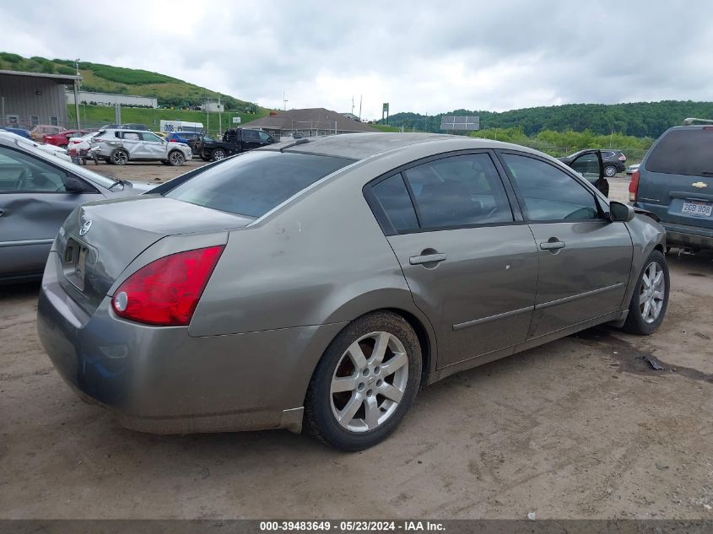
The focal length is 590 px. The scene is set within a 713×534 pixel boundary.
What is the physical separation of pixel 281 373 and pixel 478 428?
1.27 metres

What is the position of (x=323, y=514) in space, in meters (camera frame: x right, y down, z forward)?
(-0.14, 1.02, 2.41)

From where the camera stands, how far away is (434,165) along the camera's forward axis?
3273 millimetres

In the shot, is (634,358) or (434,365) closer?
(434,365)

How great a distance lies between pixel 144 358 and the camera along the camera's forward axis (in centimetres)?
227

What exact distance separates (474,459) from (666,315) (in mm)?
3482

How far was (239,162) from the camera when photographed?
3592mm

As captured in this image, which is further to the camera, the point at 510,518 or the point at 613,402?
the point at 613,402

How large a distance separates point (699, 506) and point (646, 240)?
97.5 inches

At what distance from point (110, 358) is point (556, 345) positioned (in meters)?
3.35

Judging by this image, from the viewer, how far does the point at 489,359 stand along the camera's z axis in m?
3.52

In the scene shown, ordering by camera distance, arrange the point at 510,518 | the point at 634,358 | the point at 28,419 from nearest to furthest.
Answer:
the point at 510,518 → the point at 28,419 → the point at 634,358

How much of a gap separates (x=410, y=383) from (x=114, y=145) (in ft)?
79.1

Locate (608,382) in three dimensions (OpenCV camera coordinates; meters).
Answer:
(1.66, 0.76, 3.85)

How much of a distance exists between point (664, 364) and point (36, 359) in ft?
14.2

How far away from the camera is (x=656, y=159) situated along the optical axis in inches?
293

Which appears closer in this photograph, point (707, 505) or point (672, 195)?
point (707, 505)

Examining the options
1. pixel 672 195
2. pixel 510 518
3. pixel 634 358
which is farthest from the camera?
pixel 672 195

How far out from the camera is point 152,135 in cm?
2566

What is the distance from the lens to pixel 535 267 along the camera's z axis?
3521 mm

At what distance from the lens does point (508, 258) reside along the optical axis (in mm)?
3359

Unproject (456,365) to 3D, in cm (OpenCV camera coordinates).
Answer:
(57, 56, 331)

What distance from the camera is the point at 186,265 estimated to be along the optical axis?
92.4 inches
